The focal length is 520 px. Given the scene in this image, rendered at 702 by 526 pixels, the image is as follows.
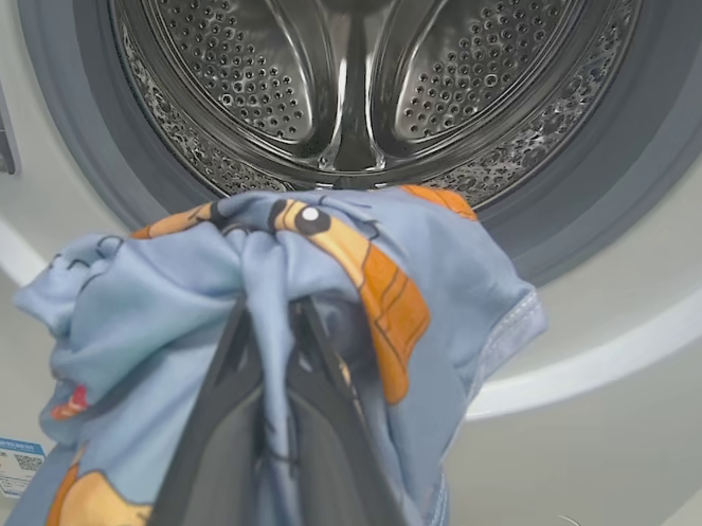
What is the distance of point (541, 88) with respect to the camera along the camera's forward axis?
586mm

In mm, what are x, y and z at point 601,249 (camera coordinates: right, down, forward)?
(140, -8, 319)

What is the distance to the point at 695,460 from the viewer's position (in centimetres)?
40.1

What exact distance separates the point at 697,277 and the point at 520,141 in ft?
0.904

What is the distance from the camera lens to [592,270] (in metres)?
0.330

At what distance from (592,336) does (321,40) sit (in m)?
0.399

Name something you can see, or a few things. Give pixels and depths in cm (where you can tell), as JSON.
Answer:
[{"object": "clothes", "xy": [180, 284]}, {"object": "drum", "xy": [359, 17], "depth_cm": 54.9}]

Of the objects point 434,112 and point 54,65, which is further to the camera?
point 434,112

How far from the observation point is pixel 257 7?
550 millimetres

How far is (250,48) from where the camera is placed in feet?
1.907

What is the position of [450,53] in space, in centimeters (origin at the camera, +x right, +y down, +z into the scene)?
(10.7, -23.0, 58.4)

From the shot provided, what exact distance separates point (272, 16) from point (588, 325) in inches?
17.14

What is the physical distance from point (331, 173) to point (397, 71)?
13.8 cm

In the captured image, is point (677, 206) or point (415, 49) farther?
point (415, 49)

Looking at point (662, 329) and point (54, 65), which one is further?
point (662, 329)

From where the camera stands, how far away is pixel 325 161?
651 mm

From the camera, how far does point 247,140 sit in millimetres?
639

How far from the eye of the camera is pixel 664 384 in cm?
35.3
